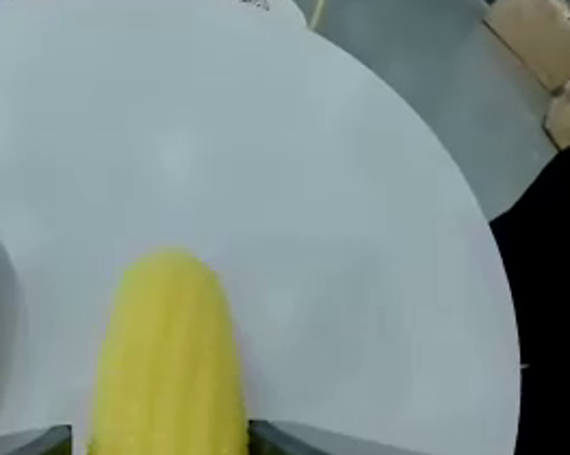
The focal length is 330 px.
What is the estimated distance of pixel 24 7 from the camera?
6.72 inches

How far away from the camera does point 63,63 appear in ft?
0.519

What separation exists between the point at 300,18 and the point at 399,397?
63.5 centimetres

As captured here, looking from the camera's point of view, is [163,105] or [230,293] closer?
[230,293]

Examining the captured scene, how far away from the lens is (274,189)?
0.163 meters

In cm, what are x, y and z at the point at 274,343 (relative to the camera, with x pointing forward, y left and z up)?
(13.0, 0.3, -4.6)

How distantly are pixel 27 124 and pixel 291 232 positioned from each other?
0.482 ft

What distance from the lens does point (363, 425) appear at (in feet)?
0.424

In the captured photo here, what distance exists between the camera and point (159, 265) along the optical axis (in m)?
0.114

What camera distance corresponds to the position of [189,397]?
0.313 ft

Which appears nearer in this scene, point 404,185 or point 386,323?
point 386,323

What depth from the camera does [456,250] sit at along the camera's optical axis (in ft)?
0.618

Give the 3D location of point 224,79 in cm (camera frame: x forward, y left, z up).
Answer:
(18.8, 3.2, 8.9)

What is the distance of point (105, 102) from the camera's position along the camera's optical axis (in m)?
0.154

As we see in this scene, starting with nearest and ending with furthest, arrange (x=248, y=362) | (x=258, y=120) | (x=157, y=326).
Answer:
(x=157, y=326)
(x=248, y=362)
(x=258, y=120)

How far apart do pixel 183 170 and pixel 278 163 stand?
0.049 metres

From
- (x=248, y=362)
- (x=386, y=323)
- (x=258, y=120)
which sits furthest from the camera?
(x=258, y=120)

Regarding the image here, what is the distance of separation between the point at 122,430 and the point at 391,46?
1.905 metres

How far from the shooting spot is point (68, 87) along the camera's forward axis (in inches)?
5.96

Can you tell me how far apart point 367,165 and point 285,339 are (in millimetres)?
108

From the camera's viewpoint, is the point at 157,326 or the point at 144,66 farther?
the point at 144,66

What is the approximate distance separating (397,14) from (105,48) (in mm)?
2174

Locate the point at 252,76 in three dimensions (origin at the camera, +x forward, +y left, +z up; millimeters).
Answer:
(196, 16, 92)
